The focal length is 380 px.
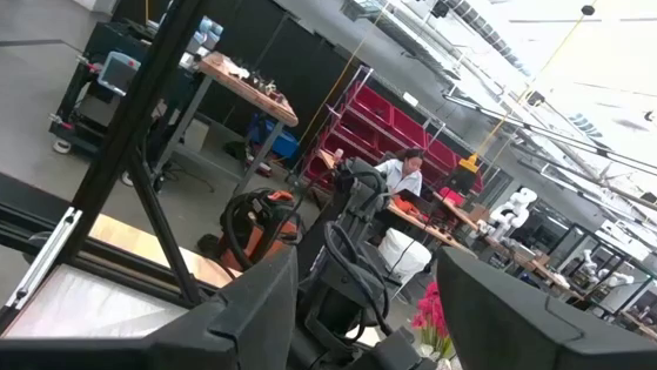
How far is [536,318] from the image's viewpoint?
0.064 m

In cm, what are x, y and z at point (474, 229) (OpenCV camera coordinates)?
(151.0, 46.3, 390.3)

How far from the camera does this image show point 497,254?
3841mm

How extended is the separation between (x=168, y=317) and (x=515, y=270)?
12.993 feet

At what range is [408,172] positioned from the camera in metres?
3.754

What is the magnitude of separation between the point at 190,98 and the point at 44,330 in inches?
89.61

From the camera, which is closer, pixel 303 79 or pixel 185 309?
pixel 185 309

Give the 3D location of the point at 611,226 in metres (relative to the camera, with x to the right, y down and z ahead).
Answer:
(3.966, 0.575, 5.221)

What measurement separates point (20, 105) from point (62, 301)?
2815mm

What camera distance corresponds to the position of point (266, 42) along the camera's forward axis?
4322 millimetres

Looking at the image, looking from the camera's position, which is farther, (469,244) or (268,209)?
(469,244)

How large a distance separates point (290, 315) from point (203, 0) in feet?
1.727

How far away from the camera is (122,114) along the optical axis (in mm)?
541

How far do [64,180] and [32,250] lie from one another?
195.4cm

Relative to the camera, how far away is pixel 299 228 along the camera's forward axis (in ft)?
7.824

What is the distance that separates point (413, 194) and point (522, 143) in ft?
8.059

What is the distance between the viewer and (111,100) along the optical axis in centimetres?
245.5

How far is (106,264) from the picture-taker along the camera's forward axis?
25.56 inches

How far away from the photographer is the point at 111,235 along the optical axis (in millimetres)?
731

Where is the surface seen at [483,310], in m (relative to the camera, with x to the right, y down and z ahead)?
(0.032, 0.026, 0.078)

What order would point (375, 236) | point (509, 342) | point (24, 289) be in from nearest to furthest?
point (509, 342)
point (24, 289)
point (375, 236)

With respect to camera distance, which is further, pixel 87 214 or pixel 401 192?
pixel 401 192

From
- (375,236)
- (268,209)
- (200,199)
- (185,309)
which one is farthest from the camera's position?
(375,236)
